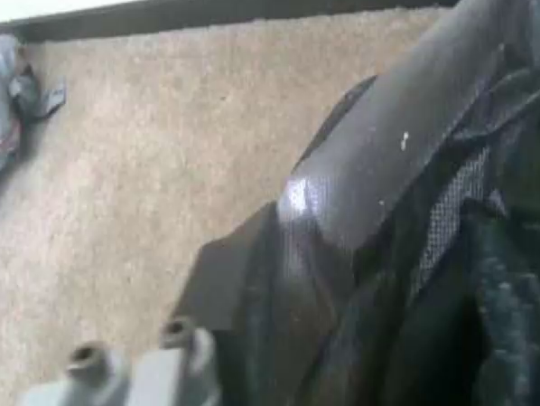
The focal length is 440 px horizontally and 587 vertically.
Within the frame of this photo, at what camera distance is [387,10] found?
1.840ft

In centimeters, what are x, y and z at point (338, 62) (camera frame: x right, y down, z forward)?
(9.1, -13.8, 57.3)

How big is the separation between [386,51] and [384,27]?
0.100 feet

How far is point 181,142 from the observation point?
0.663 m

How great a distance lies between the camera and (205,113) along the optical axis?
0.660m

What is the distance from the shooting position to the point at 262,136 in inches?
23.43

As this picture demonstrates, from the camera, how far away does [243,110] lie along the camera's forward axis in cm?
62.6

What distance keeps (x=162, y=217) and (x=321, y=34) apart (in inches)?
11.23

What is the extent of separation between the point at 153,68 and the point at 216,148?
0.190 metres

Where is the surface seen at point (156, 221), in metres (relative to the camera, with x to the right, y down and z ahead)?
(-0.151, 0.019, 0.623)

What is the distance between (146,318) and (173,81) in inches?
11.27

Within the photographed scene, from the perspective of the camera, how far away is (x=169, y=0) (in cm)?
73.5

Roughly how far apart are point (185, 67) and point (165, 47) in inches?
2.21

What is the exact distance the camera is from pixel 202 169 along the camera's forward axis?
627 millimetres

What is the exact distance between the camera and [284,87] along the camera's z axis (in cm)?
60.5

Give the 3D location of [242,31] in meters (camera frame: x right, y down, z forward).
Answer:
(-0.039, -0.195, 0.686)

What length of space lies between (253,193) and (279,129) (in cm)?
7.4

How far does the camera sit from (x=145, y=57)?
2.492ft
